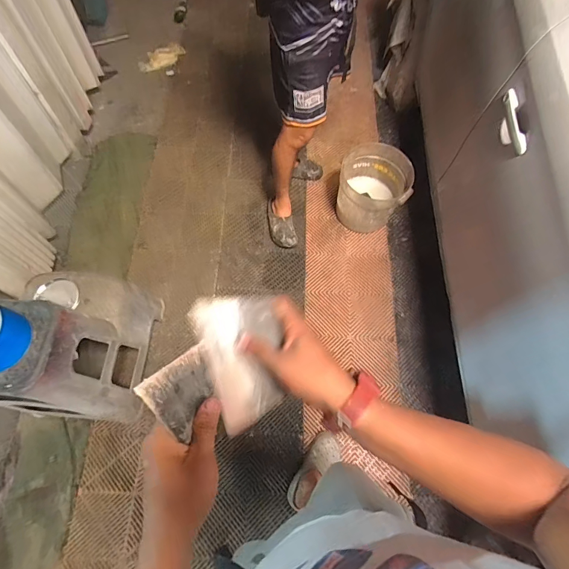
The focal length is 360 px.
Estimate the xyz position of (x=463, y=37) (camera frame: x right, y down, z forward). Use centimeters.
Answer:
(66.9, -92.4, 133.0)

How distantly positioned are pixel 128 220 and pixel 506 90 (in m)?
1.588

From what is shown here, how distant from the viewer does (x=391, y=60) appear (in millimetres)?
2014

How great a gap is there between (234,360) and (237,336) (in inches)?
1.10

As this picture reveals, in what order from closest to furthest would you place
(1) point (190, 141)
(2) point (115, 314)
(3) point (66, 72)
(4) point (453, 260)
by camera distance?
(2) point (115, 314), (4) point (453, 260), (3) point (66, 72), (1) point (190, 141)

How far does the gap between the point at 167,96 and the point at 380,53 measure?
126.5 cm

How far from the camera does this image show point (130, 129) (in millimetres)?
1931

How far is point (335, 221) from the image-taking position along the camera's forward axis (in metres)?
1.776

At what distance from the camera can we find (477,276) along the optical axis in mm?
1204

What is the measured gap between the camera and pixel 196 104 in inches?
79.93

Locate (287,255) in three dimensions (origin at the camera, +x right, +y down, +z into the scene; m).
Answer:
(0.016, -0.140, 1.702)

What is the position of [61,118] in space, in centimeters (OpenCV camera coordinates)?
(-103.1, -76.7, 164.5)

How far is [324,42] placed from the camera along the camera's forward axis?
1076 millimetres

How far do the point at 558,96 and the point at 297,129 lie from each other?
0.771m

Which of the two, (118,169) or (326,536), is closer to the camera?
(326,536)

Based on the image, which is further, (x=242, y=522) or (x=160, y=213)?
(x=160, y=213)

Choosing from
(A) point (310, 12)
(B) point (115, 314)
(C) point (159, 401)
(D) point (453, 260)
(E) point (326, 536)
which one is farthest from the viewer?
(D) point (453, 260)

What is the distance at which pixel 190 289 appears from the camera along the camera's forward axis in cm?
160.1

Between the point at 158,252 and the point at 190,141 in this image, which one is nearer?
the point at 158,252

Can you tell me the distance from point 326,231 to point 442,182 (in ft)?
1.815

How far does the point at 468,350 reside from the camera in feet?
3.712

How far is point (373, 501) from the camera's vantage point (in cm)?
66.0

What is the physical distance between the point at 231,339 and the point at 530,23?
1215 mm
